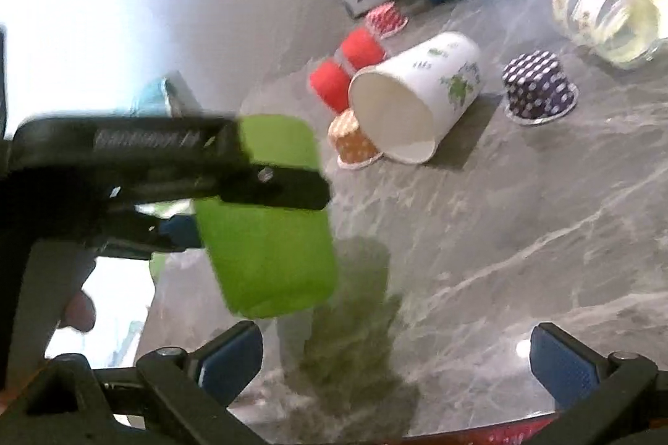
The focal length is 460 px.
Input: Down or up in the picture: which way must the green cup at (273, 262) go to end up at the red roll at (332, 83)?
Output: Up.
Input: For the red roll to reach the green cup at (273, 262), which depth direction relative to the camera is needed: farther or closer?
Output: Closer.
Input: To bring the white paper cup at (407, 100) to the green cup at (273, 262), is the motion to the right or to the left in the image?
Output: Left.
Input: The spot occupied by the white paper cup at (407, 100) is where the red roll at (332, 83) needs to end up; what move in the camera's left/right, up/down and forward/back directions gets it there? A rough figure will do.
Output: 59 mm right, then 36 mm down, then 82 mm back.
